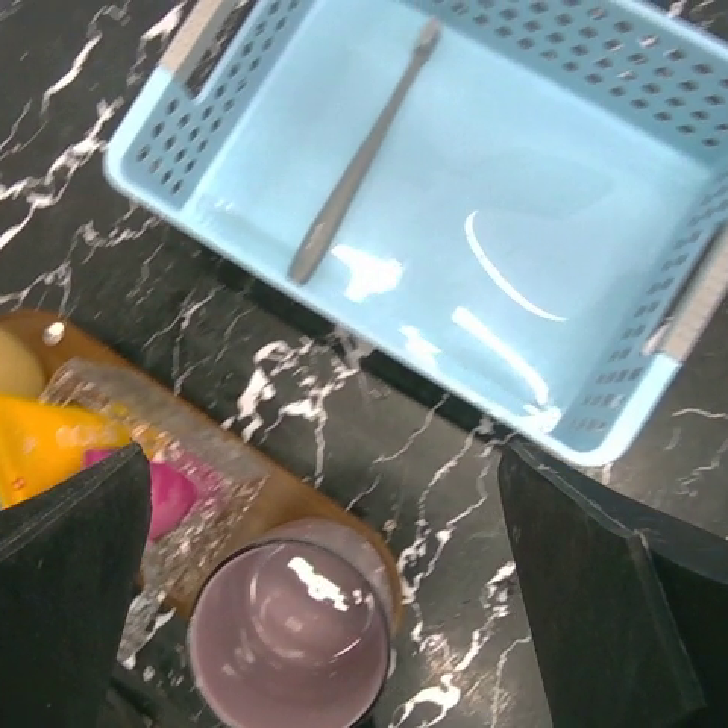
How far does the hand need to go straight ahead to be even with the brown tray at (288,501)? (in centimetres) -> Around 9.9 cm.
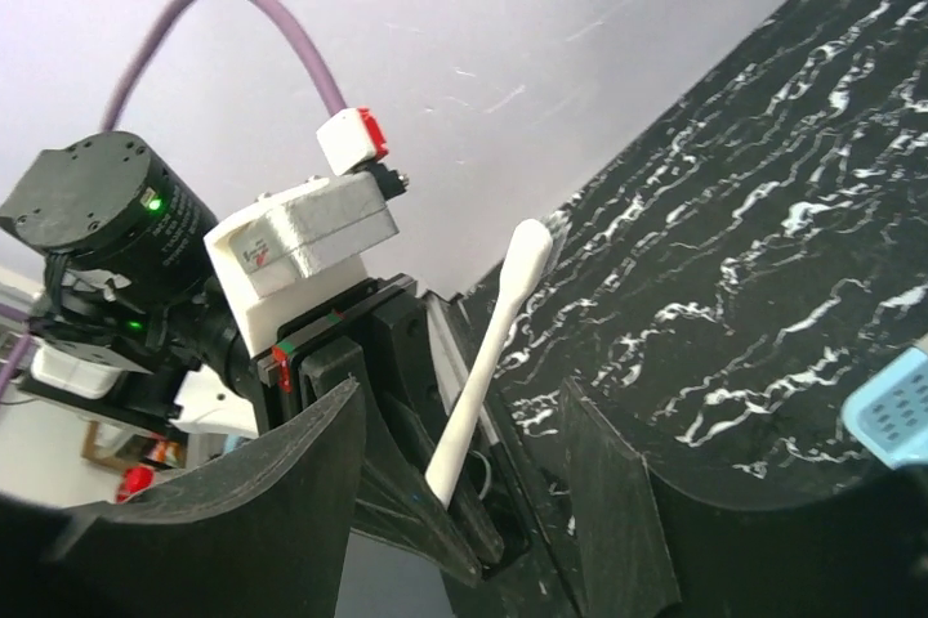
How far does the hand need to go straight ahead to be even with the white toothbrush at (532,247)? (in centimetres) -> Around 2.1 cm.
